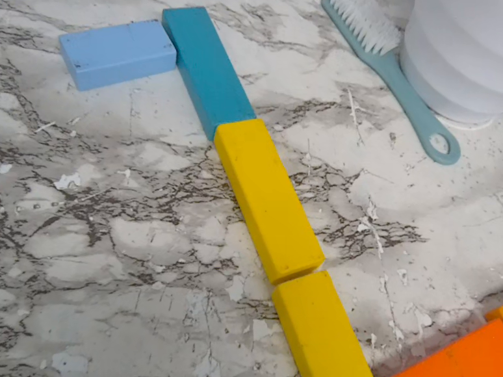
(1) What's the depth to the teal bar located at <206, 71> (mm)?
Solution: 267 millimetres
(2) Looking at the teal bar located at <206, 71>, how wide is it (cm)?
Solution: 3.2 centimetres
